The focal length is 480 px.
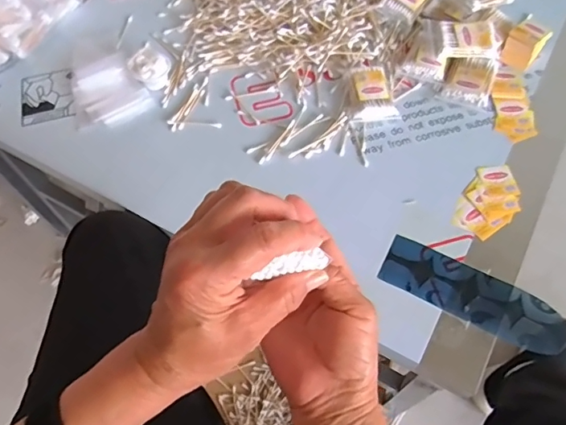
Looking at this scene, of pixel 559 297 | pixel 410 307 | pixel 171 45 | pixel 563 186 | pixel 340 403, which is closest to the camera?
pixel 340 403

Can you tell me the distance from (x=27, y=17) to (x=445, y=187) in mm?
580

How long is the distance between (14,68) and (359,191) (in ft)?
1.69

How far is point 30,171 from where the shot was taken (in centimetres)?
83.7

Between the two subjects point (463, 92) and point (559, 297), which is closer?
point (463, 92)

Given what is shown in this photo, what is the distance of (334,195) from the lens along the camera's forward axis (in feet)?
1.88

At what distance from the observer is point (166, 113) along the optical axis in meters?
0.64

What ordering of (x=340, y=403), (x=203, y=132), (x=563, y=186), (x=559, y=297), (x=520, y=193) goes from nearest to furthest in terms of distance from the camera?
(x=340, y=403)
(x=520, y=193)
(x=203, y=132)
(x=559, y=297)
(x=563, y=186)

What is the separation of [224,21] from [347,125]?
0.26 metres

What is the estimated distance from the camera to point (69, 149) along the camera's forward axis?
24.38 inches

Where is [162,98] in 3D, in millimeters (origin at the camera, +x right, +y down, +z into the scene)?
(-162, -154, 646)

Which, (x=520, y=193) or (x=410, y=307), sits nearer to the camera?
(x=410, y=307)

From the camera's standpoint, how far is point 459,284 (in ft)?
1.69

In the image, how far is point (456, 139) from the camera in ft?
1.99

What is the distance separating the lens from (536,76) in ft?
2.14

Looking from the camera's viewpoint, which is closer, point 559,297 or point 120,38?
point 120,38

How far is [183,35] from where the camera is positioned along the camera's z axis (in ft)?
2.32

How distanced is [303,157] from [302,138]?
1.07 inches

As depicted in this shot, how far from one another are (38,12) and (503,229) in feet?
2.16

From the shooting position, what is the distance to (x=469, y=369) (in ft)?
1.56

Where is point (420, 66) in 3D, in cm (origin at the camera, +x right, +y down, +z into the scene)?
(18.5, -19.6, 64.2)

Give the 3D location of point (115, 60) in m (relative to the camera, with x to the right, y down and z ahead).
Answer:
(-0.229, -0.207, 0.652)

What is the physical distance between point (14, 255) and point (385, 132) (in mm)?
867
